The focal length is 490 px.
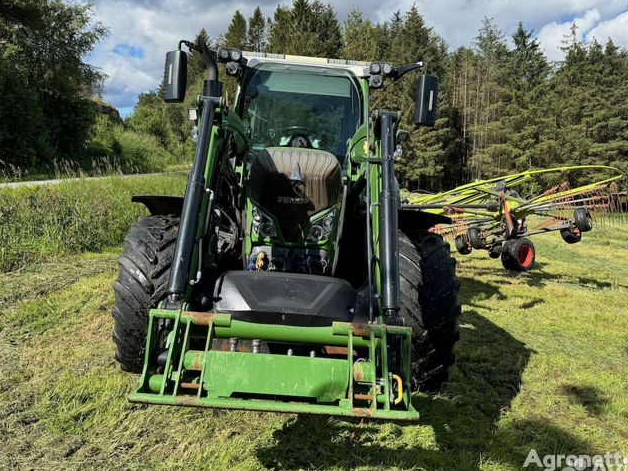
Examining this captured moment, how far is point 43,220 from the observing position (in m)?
7.13

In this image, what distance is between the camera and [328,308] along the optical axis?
257cm

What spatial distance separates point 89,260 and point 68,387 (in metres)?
3.91

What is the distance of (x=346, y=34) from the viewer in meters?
38.4

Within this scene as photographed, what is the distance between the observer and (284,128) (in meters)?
3.91

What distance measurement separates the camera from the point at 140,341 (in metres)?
2.85

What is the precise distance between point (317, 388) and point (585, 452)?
73.3 inches

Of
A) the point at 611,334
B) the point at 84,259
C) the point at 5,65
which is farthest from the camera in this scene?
the point at 5,65

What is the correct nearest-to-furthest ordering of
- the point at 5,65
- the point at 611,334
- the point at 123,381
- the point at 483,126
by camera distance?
the point at 123,381 → the point at 611,334 → the point at 5,65 → the point at 483,126

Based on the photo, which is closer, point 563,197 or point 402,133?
point 402,133

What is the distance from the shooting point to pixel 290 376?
2.11 m

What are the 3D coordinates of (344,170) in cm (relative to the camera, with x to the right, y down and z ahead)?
(23, -49, 371)

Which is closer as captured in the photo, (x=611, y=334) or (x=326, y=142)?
(x=326, y=142)

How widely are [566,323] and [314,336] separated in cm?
417

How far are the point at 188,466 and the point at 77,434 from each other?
0.72 m

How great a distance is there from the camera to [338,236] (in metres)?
3.26

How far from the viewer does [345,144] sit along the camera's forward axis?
3926 mm

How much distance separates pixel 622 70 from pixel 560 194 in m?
32.3

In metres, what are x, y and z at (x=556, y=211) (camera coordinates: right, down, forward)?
(3.45, -0.34, 7.05)

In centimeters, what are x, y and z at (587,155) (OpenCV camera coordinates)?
(1664, -488, 3014)

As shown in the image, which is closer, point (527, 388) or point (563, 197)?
point (527, 388)

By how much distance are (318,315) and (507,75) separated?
122 feet

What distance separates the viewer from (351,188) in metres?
3.62
